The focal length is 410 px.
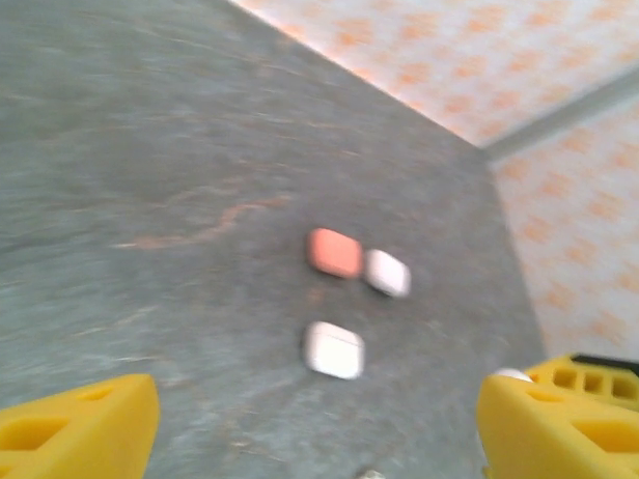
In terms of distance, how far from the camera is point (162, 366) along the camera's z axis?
279 mm

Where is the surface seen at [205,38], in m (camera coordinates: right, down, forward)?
(-0.117, -0.206, 0.416)

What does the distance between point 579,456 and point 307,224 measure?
1.219 ft

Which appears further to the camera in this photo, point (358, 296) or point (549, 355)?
point (549, 355)

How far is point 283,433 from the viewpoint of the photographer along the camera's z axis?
0.325 meters

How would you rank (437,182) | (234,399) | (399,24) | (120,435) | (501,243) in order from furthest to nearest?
1. (501,243)
2. (437,182)
3. (399,24)
4. (234,399)
5. (120,435)

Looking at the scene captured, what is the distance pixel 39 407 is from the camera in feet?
0.231

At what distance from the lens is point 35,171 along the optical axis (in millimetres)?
265

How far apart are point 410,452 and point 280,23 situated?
531 millimetres

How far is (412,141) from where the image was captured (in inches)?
26.01

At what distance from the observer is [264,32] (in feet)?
1.601

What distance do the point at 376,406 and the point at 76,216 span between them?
317 millimetres

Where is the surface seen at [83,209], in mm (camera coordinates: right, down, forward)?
(-164, -20, 278)

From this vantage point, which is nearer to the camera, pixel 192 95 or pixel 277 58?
pixel 192 95

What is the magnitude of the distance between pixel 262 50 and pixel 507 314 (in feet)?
1.826

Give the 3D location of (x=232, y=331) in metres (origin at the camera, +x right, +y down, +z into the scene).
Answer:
(-0.069, 0.074, 0.325)

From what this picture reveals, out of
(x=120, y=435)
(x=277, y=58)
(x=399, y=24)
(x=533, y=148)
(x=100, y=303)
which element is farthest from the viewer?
(x=533, y=148)

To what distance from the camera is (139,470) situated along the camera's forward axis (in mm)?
86

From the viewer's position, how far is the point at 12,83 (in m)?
0.274

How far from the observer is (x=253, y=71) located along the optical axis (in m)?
0.451

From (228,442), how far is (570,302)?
72.6 centimetres

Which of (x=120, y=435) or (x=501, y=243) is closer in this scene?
(x=120, y=435)

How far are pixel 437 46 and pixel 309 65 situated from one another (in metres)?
0.219
